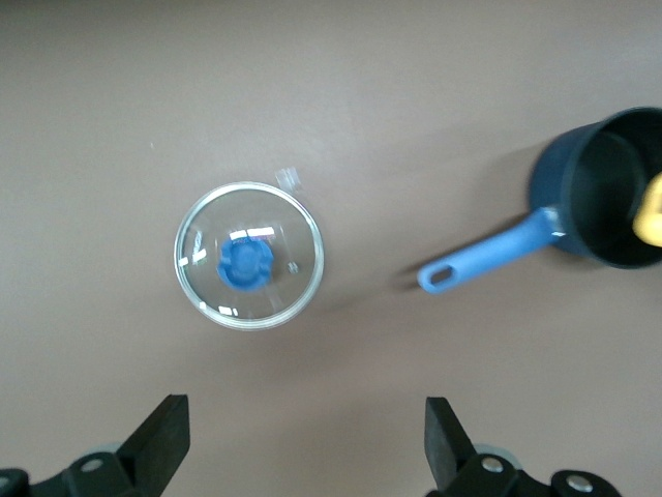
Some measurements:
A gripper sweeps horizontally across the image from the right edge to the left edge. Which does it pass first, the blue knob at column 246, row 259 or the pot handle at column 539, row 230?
The pot handle
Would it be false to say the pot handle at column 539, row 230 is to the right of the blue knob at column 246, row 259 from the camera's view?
No
